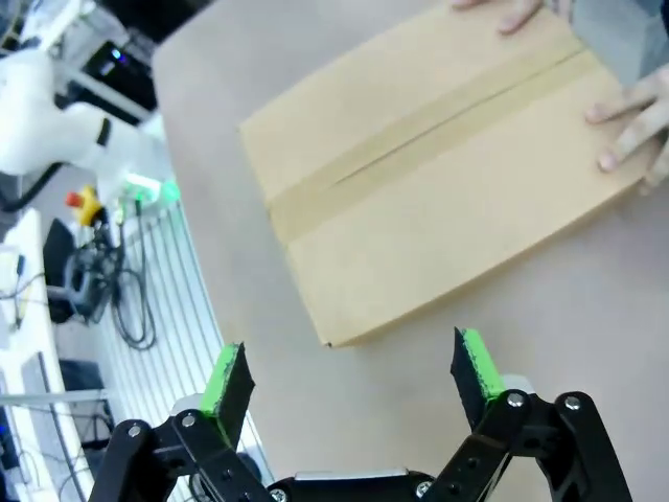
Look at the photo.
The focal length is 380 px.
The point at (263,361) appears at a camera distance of 43.7 centimetres.
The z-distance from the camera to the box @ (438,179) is 29.2 centimetres.
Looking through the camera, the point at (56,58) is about 124.3 centimetres away.
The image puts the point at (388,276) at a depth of 29.4 centimetres.
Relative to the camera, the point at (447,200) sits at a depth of 28.7 centimetres.
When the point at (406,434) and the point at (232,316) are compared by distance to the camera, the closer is the point at (406,434).
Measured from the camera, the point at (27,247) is 75.4 centimetres away.
